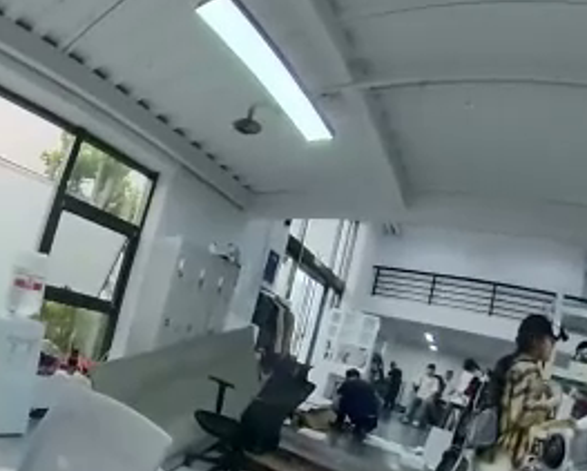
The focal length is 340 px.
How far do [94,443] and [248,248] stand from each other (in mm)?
3893

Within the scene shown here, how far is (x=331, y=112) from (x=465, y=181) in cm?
145.2

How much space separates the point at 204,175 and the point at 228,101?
106.0cm

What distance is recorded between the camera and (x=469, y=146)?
277.8 centimetres

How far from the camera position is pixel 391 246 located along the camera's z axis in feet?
17.45

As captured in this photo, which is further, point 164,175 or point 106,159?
point 164,175

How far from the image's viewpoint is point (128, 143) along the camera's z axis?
3.05m

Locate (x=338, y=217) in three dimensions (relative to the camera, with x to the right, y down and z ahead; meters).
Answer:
(0.489, -0.201, 3.895)

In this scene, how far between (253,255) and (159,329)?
80.65 inches

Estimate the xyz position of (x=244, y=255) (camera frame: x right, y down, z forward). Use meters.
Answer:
(-0.630, 0.249, 4.419)

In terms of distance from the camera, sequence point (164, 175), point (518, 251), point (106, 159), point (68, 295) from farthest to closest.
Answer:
point (518, 251)
point (164, 175)
point (106, 159)
point (68, 295)

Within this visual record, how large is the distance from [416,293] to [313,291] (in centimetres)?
152.6

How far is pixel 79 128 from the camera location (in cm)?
276.9

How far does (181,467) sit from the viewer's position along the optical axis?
2.02 m

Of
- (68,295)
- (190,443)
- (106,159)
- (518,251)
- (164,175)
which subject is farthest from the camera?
(518,251)

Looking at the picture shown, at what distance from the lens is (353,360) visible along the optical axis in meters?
4.64

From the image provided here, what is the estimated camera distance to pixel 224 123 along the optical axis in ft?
10.34

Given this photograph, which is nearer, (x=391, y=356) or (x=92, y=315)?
(x=92, y=315)

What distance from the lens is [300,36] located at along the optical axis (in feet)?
6.60

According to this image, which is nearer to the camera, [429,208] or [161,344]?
[161,344]

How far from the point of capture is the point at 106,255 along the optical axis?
3.04 m

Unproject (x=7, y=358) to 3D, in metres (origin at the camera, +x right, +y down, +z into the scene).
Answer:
(-1.827, 0.694, 1.576)

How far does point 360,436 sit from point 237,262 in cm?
269.4
